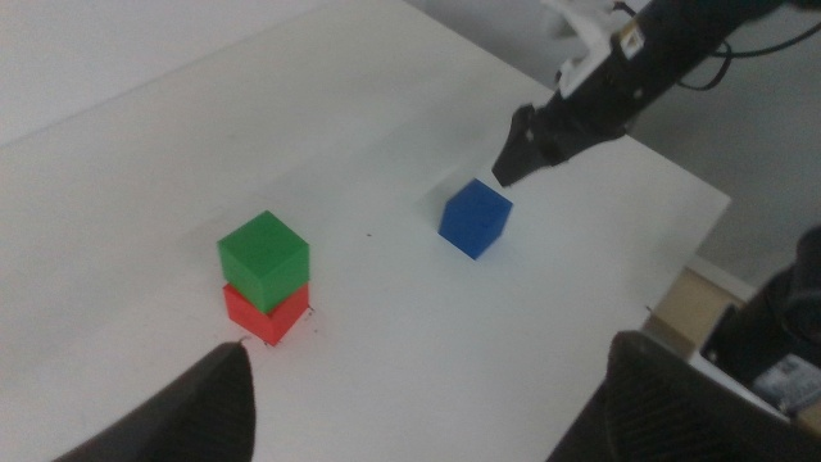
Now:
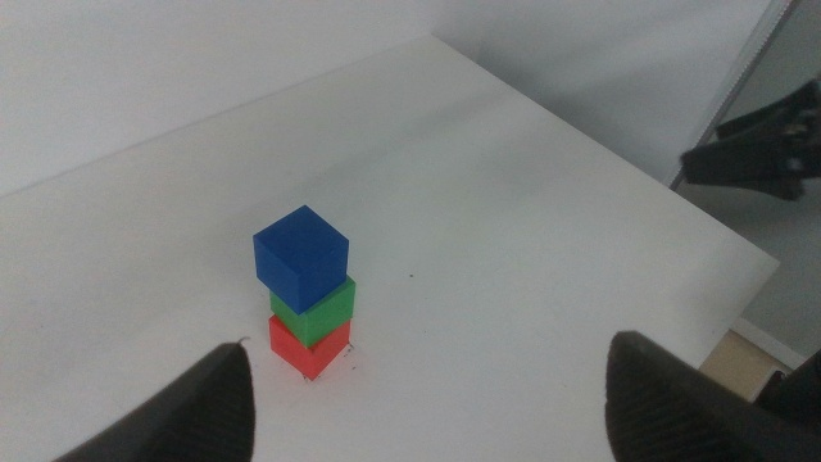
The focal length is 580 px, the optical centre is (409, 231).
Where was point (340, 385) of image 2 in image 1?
[303, 349]
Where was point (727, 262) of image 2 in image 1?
[681, 202]
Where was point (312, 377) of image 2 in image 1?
[273, 343]
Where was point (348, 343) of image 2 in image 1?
[308, 306]
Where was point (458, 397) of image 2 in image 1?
[422, 352]
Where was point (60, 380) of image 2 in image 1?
[9, 365]
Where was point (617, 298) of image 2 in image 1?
[575, 244]
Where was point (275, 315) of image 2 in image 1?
[229, 284]
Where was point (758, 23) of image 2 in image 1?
out of view
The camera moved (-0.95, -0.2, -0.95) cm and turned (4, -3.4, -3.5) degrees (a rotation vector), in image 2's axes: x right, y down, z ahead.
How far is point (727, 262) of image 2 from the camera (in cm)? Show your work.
In image 1: (681, 202)
Lens distortion: small
With the camera's turn undone = (681, 202) rotated by (-4, 3.4, 3.5) degrees = (724, 260)
Disparity in x = 724 - 727 = -3 px, too small to triangulate
Estimated depth ≈ 68.0 cm
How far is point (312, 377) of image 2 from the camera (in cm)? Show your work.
In image 1: (273, 343)
Lens distortion: small
With the camera's turn undone = (273, 343) rotated by (-4, 3.4, 3.5) degrees = (299, 376)
Disparity in x = 299 - 312 = -13 px
Pixels from centre = 299 - 409 = -110 px
Depth = (focal length × move right - pixels from centre × move ahead) / disparity = (580 × (-0.95) - (-110) × (-0.95)) / (-13) = (-551 - 104.5) / (-13) = -655.5 / (-13) = 50.4 cm
